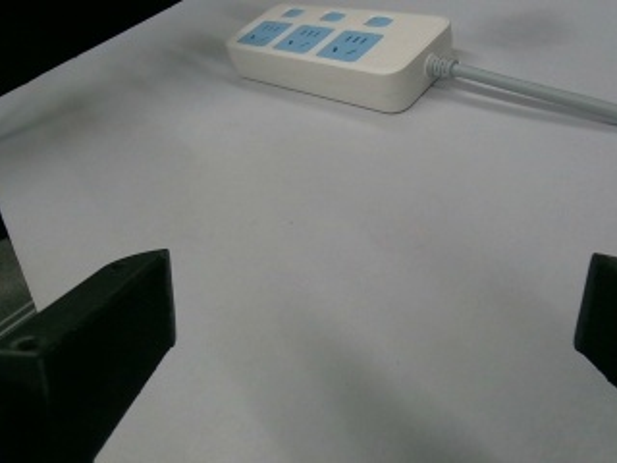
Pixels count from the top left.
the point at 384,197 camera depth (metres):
0.215
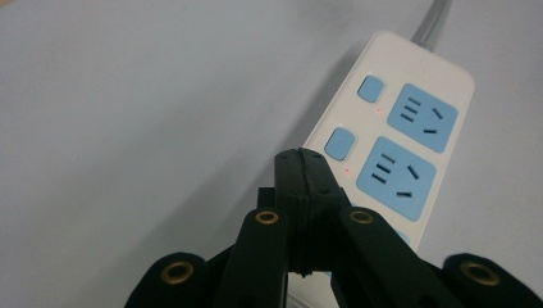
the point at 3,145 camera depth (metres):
0.157
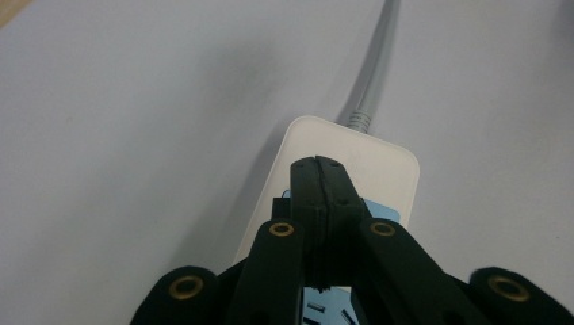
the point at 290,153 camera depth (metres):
0.148
